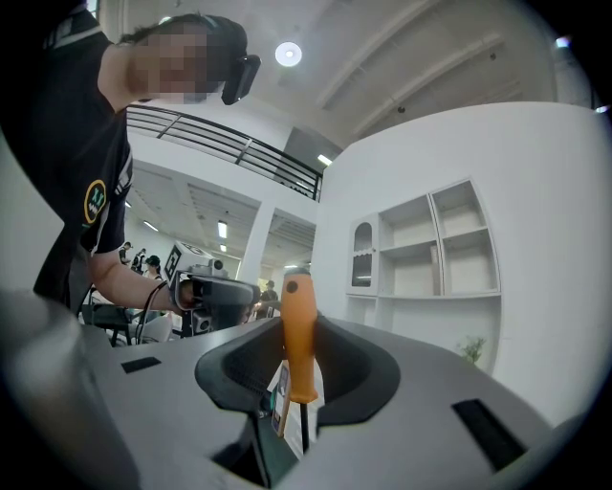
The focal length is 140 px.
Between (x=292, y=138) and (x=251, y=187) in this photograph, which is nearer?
(x=251, y=187)

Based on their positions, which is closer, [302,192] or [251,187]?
[251,187]

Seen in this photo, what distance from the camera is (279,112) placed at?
8.850ft

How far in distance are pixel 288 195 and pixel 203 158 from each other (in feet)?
4.342

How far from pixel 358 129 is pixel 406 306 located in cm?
478.1

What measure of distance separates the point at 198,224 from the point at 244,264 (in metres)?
2.775

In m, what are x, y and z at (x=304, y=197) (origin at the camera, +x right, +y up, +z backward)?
(0.001, 0.762, -2.232)

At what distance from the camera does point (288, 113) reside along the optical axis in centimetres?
277.0

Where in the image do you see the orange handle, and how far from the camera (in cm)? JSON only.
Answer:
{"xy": [298, 329], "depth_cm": 10.3}

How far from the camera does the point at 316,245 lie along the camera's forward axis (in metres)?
2.169

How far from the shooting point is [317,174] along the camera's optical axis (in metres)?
2.651

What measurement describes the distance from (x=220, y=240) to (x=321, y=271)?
11.915 feet

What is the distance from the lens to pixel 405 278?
933 mm

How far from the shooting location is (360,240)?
1139 millimetres

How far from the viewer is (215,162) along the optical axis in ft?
5.321

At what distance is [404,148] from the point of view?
120.2 cm

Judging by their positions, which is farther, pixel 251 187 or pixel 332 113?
pixel 332 113

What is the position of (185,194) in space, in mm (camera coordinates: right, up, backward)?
(-2001, 859, -1967)
